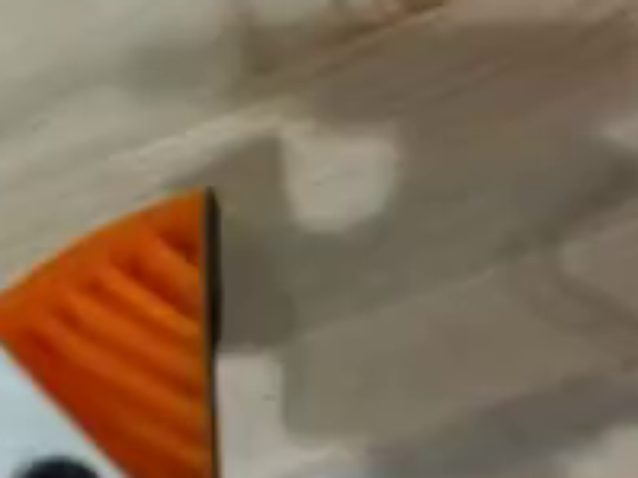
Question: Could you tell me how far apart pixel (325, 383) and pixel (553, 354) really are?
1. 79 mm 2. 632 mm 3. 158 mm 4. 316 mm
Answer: 1

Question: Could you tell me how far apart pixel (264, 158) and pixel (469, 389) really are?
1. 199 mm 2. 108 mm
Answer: 2

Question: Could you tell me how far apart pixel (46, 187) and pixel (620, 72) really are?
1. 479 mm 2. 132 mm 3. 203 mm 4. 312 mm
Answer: 3

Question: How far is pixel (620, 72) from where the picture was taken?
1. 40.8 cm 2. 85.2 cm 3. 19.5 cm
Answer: 1

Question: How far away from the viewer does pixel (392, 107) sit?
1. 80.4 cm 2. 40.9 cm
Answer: 2

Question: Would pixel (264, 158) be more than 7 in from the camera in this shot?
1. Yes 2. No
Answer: 1

